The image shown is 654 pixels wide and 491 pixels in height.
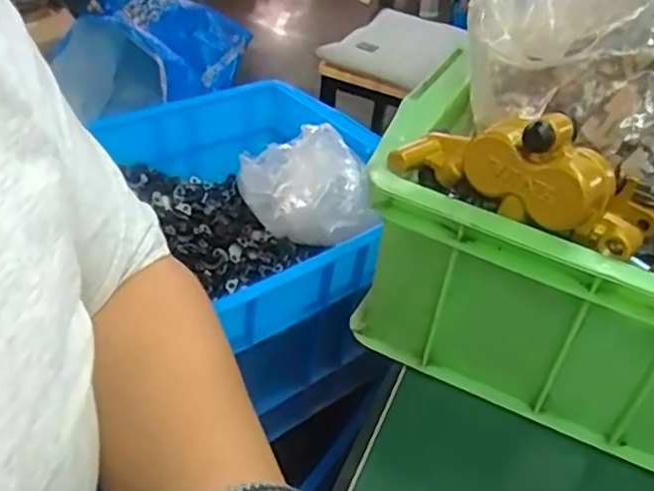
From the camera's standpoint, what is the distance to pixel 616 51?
12.90 inches

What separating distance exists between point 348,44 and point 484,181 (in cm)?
103.9

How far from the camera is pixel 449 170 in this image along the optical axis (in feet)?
1.057

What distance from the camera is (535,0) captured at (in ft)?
1.199

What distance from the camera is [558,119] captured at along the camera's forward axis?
289 millimetres

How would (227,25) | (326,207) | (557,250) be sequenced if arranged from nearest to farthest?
(557,250), (326,207), (227,25)

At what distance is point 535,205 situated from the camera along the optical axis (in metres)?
0.296

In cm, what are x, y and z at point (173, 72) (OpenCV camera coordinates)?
(-38.2, -43.2, 168.7)

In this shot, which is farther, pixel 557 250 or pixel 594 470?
pixel 594 470

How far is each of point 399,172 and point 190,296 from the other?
0.125m

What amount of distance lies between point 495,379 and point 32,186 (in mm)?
249

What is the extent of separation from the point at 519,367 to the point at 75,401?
224 mm

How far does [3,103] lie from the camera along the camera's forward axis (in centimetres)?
21.2

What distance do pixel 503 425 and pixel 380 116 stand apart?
986mm

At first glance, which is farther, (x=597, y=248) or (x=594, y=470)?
(x=594, y=470)

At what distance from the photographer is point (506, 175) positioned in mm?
301

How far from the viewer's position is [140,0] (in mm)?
1840

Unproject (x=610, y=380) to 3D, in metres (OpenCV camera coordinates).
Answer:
(0.138, 0.066, 0.328)

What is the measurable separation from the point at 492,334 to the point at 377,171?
0.104 metres

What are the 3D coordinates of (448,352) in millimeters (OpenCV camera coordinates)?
(65, 57, 360)

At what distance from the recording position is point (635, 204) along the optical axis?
1.052ft

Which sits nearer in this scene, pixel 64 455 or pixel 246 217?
pixel 64 455

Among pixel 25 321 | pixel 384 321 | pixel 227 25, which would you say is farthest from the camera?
pixel 227 25
